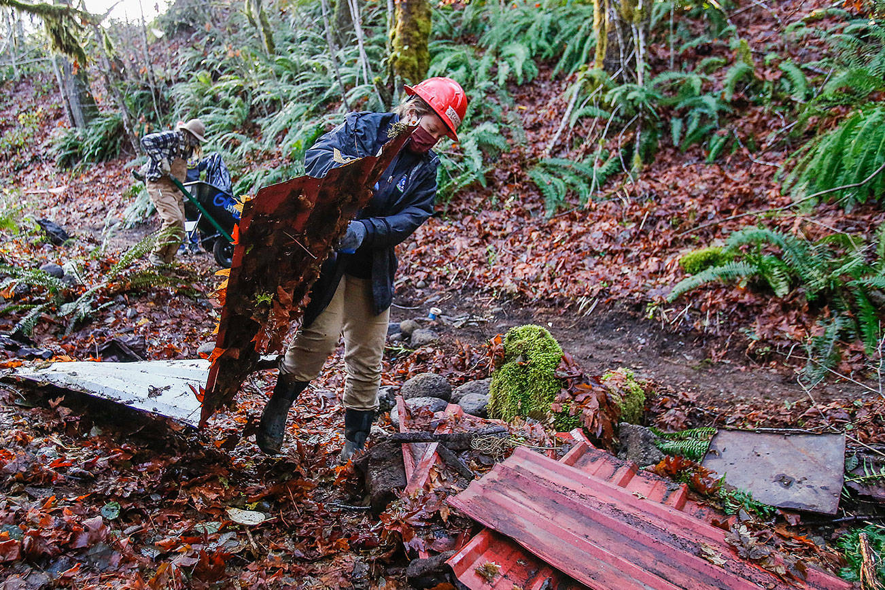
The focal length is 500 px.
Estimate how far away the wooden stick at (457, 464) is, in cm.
297.3
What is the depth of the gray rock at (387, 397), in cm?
468.4
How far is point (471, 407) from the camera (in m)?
4.535
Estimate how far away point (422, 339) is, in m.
6.070
